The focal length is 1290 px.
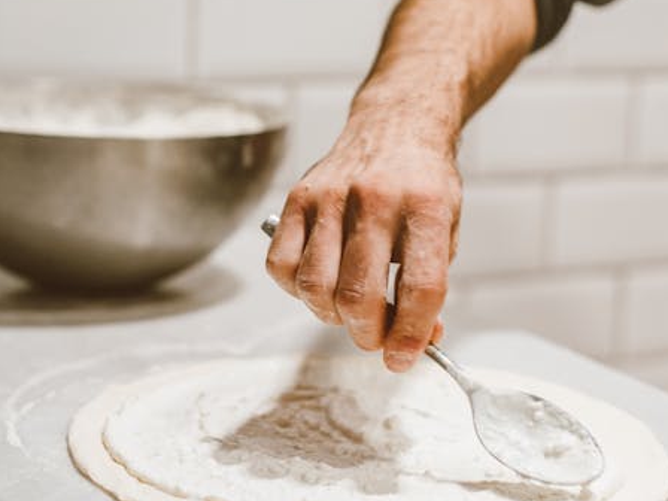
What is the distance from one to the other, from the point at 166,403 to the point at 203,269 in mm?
375

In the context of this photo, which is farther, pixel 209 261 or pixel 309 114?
pixel 309 114

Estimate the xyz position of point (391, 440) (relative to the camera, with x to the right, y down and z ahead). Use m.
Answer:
(0.03, 0.11, 0.76)

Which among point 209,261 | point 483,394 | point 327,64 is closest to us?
point 483,394

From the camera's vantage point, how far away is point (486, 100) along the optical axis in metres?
0.96

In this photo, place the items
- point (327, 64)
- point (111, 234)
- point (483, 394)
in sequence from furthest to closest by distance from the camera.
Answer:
1. point (327, 64)
2. point (111, 234)
3. point (483, 394)

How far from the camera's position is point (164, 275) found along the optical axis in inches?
41.0

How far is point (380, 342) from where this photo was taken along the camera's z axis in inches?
28.1

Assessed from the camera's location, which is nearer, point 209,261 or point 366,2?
point 209,261

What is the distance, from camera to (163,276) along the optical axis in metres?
1.04

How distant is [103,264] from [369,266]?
358 mm

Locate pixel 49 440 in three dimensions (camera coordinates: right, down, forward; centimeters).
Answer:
(-17, 11, 75)

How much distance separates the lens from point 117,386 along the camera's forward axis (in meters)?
0.83

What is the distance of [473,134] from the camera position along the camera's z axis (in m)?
1.52

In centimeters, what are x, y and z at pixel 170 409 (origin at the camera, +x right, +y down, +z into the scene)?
(-10, 10, 80)

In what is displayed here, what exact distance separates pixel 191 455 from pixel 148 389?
117 mm

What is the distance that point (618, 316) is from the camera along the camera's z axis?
1700 millimetres

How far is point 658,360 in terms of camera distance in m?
1.76

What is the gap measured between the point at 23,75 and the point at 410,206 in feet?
2.15

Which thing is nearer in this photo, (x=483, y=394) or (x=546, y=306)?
(x=483, y=394)

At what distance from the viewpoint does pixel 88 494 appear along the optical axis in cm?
68

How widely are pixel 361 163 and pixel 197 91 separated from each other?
0.47 m

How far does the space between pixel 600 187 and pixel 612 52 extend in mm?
170
